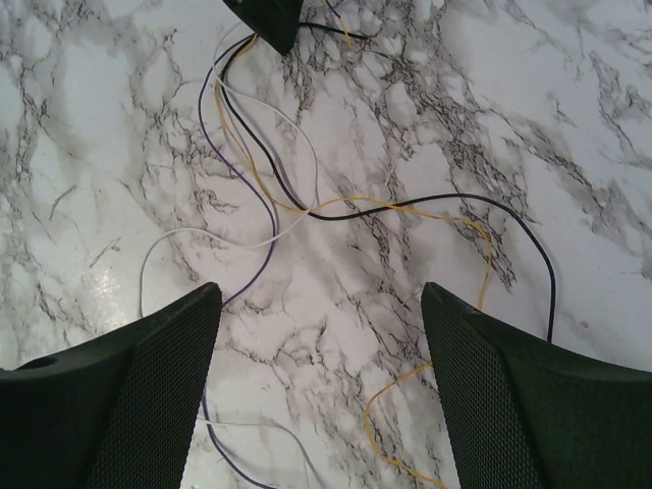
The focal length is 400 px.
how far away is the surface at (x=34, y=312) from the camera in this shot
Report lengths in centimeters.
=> I'd say 28 centimeters.
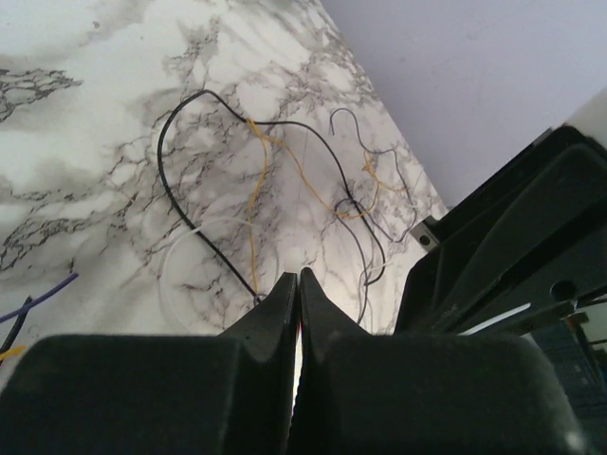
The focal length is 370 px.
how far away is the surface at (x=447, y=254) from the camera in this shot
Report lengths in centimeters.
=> I'd say 19 centimeters.
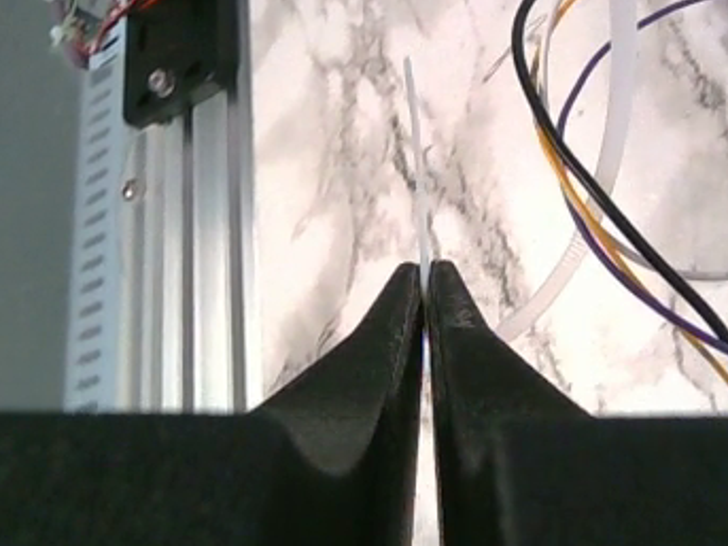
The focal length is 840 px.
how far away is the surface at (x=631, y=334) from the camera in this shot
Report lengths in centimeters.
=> I'd say 22 centimeters.
